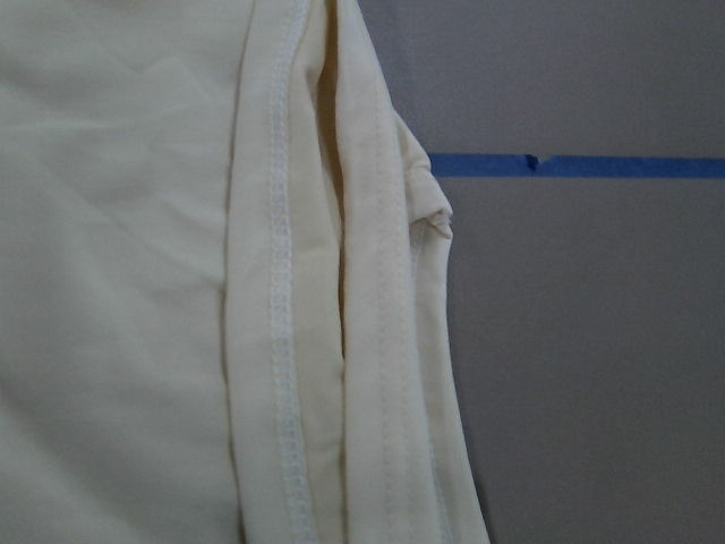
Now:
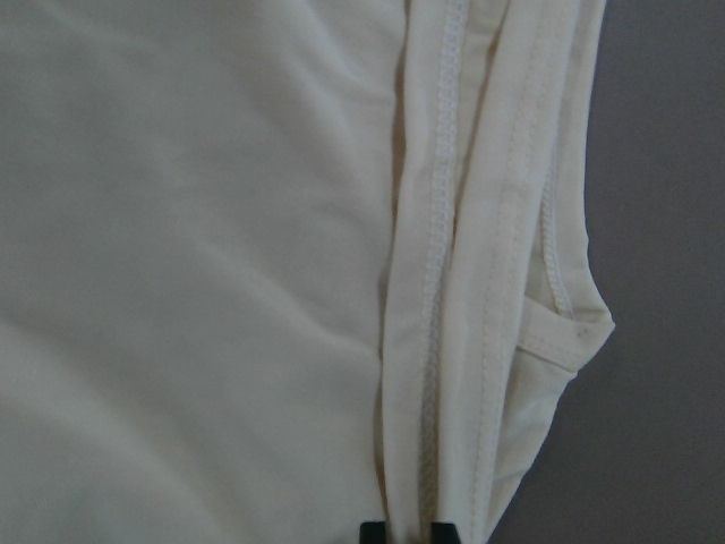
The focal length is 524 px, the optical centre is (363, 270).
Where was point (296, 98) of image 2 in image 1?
out of view
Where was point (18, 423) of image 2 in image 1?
out of view
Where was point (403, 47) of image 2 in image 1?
[242, 503]
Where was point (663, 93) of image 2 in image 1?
[538, 408]
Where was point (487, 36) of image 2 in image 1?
[333, 445]
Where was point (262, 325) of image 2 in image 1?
out of view
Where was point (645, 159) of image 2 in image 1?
[545, 489]
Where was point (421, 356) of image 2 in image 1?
out of view
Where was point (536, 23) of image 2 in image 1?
[381, 406]
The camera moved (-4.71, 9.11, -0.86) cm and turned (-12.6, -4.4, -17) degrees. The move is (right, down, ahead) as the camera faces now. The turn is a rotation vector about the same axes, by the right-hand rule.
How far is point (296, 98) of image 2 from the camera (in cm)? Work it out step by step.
Same point in image 1: out of view, so can't triangulate
Estimated depth ≈ 15.9 cm
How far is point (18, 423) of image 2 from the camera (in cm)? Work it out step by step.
Same point in image 1: out of view, so can't triangulate
Estimated depth ≈ 14.5 cm
